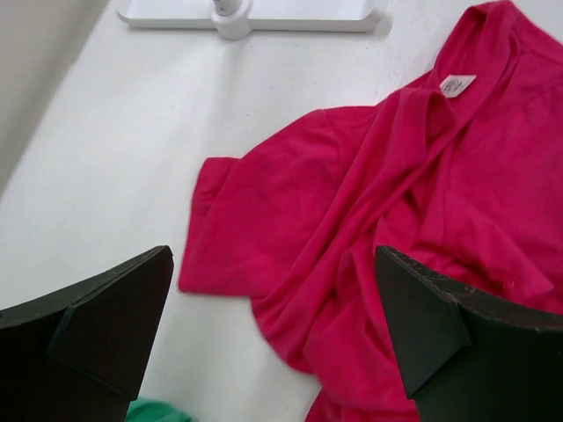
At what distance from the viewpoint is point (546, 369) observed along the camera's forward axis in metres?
0.054

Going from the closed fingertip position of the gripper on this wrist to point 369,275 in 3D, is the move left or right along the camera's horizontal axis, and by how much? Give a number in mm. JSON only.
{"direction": "right", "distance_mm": 68}

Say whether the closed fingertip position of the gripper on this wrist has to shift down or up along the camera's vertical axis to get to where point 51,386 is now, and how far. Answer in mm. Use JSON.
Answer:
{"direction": "down", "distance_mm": 22}

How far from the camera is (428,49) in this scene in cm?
34.4

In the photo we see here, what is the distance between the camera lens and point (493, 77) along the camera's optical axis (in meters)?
0.296

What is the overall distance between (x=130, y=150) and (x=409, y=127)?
1.108 feet

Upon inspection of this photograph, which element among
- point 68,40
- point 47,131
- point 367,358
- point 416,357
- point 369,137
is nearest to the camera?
point 416,357

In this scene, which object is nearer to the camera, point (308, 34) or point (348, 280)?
point (348, 280)

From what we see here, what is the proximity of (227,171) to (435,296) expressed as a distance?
0.312 meters

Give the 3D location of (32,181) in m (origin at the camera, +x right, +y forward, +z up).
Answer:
(-0.355, 0.481, 0.049)

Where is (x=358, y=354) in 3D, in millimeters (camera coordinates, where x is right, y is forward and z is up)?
(52, 241, -98)

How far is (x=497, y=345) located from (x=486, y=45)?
0.332 m

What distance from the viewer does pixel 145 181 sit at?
1.364 feet

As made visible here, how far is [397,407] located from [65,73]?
0.612m

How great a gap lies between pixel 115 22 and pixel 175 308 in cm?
44.2

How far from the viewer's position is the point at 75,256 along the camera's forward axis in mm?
421

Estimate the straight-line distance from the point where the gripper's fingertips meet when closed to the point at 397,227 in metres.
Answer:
0.159

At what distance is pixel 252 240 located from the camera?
33.9 cm

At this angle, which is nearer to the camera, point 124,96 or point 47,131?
point 124,96

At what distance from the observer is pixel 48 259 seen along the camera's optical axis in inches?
17.05

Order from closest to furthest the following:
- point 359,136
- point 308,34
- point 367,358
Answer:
point 367,358
point 359,136
point 308,34

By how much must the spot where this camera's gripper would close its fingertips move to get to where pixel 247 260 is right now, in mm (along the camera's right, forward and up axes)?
(-29, 185, -27)

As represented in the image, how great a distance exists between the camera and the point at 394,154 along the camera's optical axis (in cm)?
27.8

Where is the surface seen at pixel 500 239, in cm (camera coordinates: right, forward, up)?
(16.1, 25.2, -1.7)

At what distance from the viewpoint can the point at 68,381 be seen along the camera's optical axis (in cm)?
8.1

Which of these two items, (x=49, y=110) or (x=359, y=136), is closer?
(x=359, y=136)

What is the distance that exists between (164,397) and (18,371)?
12.54 inches
